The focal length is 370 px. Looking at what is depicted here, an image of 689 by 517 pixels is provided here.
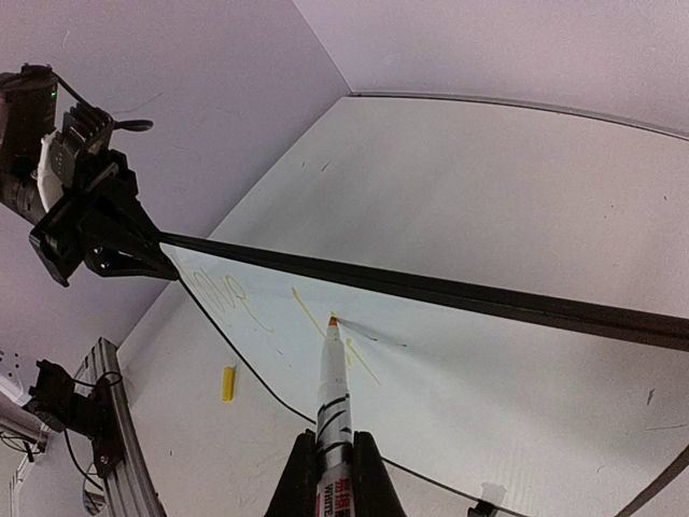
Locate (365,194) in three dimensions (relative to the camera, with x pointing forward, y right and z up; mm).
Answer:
(506, 40, 90)

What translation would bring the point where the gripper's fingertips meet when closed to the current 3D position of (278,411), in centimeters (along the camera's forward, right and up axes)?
(27.1, -6.3, -10.9)

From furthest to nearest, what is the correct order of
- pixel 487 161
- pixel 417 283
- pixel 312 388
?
pixel 487 161 > pixel 312 388 > pixel 417 283

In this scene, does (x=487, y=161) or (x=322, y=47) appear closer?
(x=487, y=161)

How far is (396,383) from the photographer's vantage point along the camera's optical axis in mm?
155

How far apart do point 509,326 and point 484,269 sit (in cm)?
27.2

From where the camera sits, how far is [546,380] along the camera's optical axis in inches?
3.74

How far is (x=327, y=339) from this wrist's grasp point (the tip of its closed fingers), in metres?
0.044

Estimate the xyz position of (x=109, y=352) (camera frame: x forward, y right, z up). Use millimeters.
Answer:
(616, -443, -182)

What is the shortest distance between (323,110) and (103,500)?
0.833 meters

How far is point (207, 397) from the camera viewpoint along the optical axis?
16.92 inches

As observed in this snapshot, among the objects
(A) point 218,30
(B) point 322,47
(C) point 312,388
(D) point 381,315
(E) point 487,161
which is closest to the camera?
(D) point 381,315

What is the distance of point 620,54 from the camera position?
29.5 cm

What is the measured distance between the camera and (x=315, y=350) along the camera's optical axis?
0.594 ft

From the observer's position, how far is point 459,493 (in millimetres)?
226

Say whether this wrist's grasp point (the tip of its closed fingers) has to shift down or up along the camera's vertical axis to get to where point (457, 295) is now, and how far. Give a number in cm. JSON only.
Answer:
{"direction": "up", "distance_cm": 4.2}

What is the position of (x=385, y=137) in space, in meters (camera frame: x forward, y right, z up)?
(0.567, 0.079, 0.195)

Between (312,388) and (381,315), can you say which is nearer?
(381,315)

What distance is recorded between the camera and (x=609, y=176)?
1.030 feet

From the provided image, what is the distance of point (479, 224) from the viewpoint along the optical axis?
375 millimetres

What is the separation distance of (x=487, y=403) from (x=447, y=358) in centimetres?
3.0

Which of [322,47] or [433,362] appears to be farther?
[322,47]

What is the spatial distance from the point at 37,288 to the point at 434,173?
2.303 ft

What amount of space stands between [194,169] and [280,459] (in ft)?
1.724

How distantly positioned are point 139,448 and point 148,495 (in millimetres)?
84

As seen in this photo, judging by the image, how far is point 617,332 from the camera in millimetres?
60

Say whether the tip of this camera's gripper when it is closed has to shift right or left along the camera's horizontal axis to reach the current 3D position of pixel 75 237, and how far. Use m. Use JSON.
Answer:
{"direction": "left", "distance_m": 0.187}
